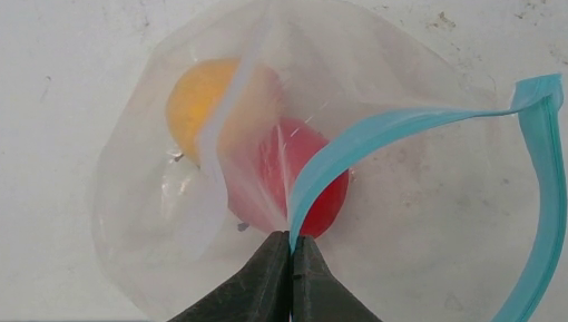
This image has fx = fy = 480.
how much farther the spot at <49, 30> is than the spot at <458, 2> (centimetres):
7
how much farther the spot at <354, 249> is than the spot at <323, 289> (centimetres):
26
distance camera to the spot at <434, 211> (centimetres):
34
range to the spot at <407, 17> (centimetres):
37
the spot at <144, 213> distance from lens (centimetres):
39
true distance the spot at <144, 213> to the spot at <49, 30> (centimetres):
18
